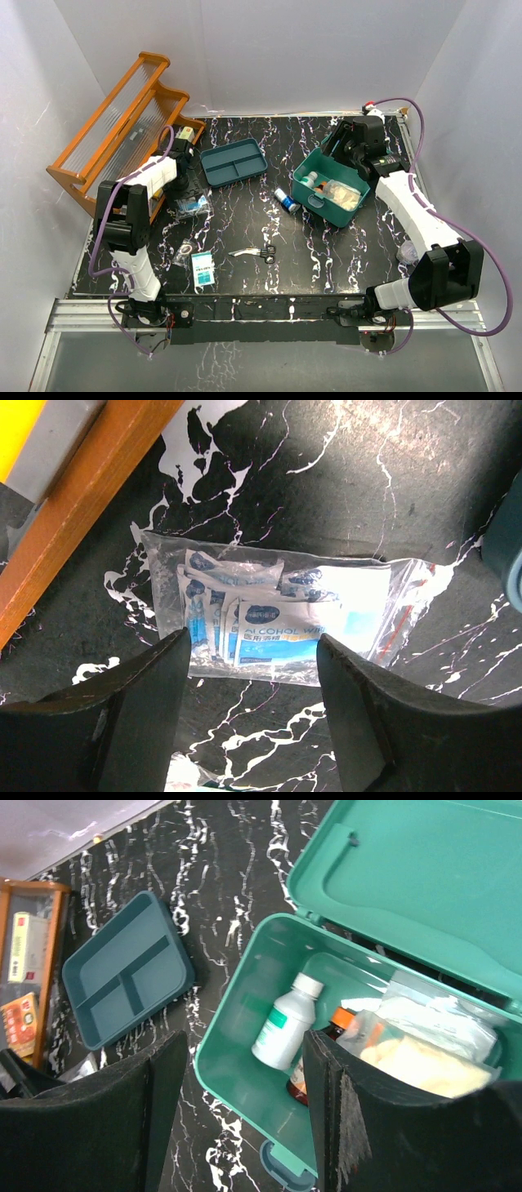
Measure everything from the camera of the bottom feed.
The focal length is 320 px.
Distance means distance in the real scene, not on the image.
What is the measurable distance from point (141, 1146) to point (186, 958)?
351mm

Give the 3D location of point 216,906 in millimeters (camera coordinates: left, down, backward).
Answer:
(59, -122, -419)

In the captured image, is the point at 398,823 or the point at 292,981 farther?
the point at 292,981

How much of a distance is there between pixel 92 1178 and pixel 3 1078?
486 millimetres

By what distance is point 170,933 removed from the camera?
416mm

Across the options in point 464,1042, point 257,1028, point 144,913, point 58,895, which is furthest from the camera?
point 58,895

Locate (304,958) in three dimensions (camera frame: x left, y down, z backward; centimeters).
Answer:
(-4.7, -4.5, -35.1)

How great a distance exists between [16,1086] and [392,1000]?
0.47 meters

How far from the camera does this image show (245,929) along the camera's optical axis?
1.308 feet

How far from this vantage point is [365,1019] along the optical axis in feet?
0.93

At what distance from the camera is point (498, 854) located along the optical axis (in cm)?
22.5

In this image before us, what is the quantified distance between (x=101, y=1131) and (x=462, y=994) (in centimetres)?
19.9

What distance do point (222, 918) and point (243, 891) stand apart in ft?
0.14

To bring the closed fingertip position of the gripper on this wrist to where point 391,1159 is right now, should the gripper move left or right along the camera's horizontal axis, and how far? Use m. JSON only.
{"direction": "right", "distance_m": 0.032}

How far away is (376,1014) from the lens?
282 mm

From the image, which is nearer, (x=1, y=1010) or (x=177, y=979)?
(x=177, y=979)

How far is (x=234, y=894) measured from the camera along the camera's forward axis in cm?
40.8

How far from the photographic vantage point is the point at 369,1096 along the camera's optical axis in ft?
0.23

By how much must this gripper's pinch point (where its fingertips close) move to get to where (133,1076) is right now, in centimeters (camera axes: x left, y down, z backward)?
(2.7, 0.4, 6.2)

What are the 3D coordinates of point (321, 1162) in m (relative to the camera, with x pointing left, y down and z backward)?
(-0.020, 0.055, -0.106)

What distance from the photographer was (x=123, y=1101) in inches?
2.98

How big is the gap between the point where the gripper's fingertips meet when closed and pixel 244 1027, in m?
0.16

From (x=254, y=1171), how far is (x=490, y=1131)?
39.3 centimetres

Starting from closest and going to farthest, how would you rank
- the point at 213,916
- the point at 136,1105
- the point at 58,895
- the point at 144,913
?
1. the point at 136,1105
2. the point at 213,916
3. the point at 144,913
4. the point at 58,895

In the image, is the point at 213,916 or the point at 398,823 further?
the point at 213,916

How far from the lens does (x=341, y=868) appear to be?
264 mm

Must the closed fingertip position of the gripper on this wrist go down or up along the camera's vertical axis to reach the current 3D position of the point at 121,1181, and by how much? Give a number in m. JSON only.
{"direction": "down", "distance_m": 0.027}
